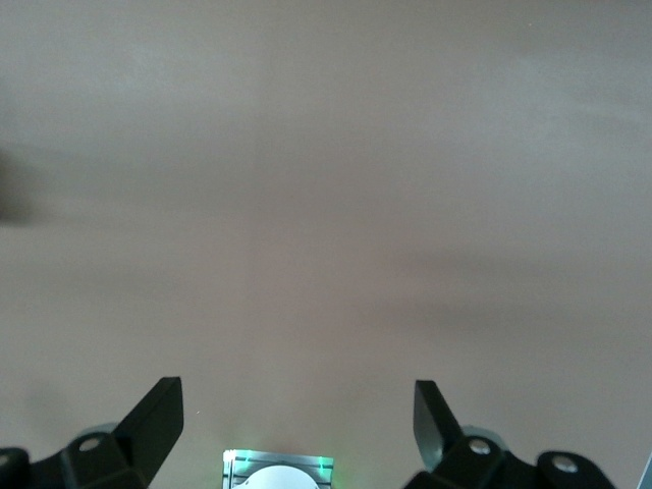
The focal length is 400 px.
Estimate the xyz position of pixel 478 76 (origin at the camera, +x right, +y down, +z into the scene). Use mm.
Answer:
(207, -235, 543)

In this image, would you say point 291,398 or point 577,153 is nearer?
point 577,153

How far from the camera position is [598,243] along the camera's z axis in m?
0.606

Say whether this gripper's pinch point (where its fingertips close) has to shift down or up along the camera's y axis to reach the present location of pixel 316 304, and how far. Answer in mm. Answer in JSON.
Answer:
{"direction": "down", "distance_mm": 32}

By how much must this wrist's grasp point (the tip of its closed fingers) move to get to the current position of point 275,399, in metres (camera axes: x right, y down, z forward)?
(-0.079, 0.201, 0.502)

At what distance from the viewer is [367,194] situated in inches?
22.88

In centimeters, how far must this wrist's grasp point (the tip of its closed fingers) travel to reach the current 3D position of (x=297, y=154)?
44.6

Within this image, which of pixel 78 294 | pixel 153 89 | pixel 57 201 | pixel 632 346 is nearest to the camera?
pixel 153 89

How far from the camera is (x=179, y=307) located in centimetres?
62.1

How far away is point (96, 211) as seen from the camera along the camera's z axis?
581mm

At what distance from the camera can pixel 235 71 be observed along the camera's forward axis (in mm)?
536

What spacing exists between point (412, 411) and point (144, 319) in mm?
471

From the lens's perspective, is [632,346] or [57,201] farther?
[632,346]

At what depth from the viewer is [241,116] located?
551 millimetres

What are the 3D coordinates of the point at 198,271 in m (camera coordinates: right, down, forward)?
(-0.201, 0.039, 0.607)

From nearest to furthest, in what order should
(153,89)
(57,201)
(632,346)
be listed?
(153,89) < (57,201) < (632,346)

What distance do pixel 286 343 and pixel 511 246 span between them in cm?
38.6

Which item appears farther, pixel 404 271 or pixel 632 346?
pixel 632 346

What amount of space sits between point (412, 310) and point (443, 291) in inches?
2.26

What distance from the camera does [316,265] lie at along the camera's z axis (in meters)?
0.607

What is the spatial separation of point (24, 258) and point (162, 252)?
21.2cm

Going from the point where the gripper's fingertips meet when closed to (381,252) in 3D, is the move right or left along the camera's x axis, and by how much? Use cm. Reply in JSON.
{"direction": "right", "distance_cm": 9.2}

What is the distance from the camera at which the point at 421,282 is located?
61.7 cm

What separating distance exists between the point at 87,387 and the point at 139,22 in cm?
57.2

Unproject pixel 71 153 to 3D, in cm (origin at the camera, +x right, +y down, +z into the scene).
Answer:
(-36.8, -13.3, 55.9)

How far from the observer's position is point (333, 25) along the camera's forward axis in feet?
1.718

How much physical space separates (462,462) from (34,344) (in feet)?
2.449
